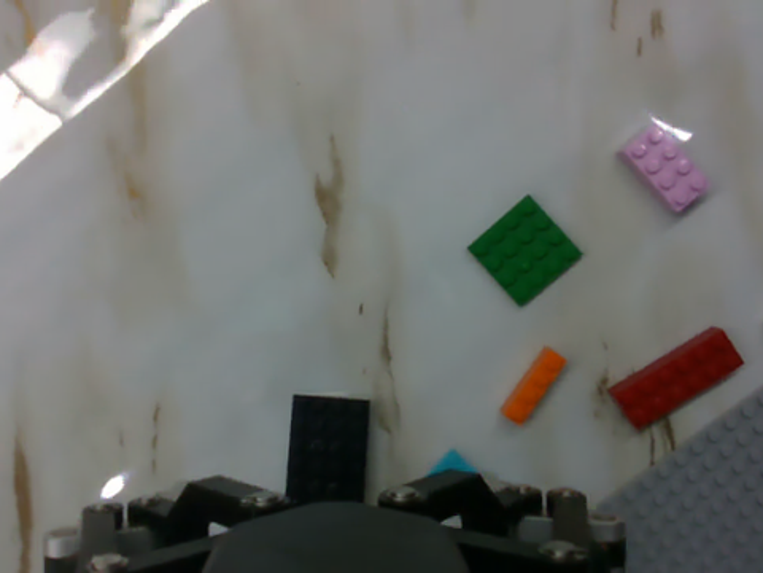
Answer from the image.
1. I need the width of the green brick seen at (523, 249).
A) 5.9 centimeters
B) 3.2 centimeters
B
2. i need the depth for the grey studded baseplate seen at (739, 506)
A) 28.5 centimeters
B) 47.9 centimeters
A
